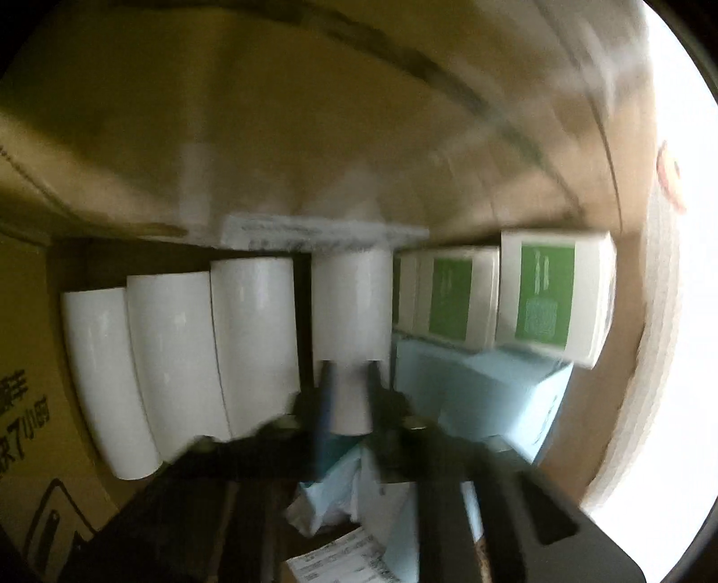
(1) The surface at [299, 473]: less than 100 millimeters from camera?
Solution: Yes
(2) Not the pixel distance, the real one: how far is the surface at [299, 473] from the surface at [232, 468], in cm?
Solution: 2.0
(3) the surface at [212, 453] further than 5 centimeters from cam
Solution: Yes
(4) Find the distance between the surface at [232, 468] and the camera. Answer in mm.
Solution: 64
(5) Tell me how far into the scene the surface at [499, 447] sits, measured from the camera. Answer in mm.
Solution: 74
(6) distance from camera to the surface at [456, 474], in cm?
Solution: 6.0
